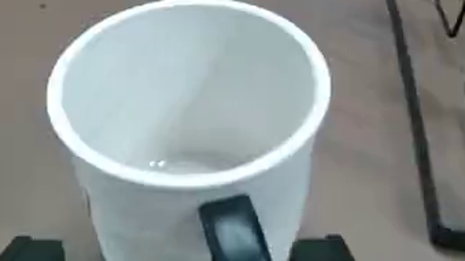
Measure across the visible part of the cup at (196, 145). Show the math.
Physical size: about 8.4 cm
Edges: (84, 190), (331, 92)
Size in pixels = sqrt((331 - 84)^2 + (190 - 92)^2) = 266 px
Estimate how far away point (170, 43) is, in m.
0.219
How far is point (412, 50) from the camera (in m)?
0.326
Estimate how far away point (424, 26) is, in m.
0.344
